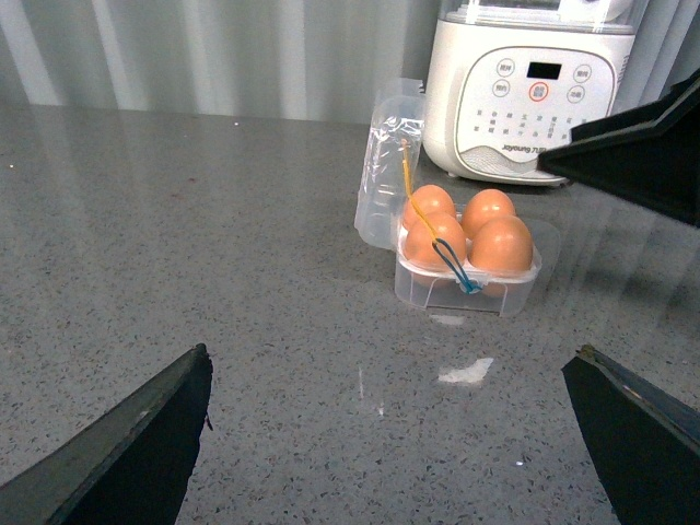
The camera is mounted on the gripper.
Q: Should the TCP slide left or right to align with the box at 465,293?
A: right
Q: Left or right of the claw is the white kitchen appliance at 525,98?
A: right
Q: If we only count the gripper's forward direction, how far is the white kitchen appliance at 525,98 from the fingertips? [cm] Number only.
A: 39.3
Q: Determine if the end effector, advanced 44 cm along its pointing direction, would still be short of the box at 465,293.
A: No
